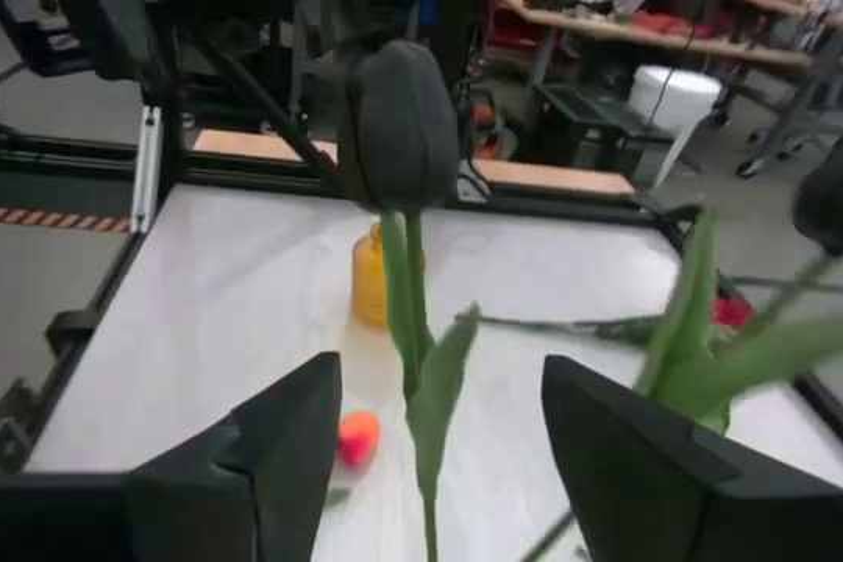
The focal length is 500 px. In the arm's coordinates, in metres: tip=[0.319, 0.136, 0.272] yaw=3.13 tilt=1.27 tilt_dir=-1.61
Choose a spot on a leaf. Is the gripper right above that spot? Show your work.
Leaf: pixel (771, 358)
Spot straight below the gripper: below the picture
Gap right in the picture ≈ 0.096 m
Gap up in the picture ≈ 0.023 m
Picture right, in the arm's axes = (cos(yaw), sin(yaw)) = (cos(3.13), sin(3.13)) = (-1.000, 0.012)
Picture up, in the arm's axes = (-sin(yaw), cos(yaw)) = (-0.012, -1.000)
Move = gap right * picture right + gap up * picture up = 0.096 * (-1.000, 0.012) + 0.023 * (-0.012, -1.000) = (-0.096, -0.022) m
Target = tip + move = (0.319, 0.136) + (-0.096, -0.022) = (0.223, 0.114) m
Distance to move = sqrt((-0.096)^2 + (-0.022)^2) = 0.098 m
Lined up (within 0.02 m)? 0.098 >= 0.02, so no
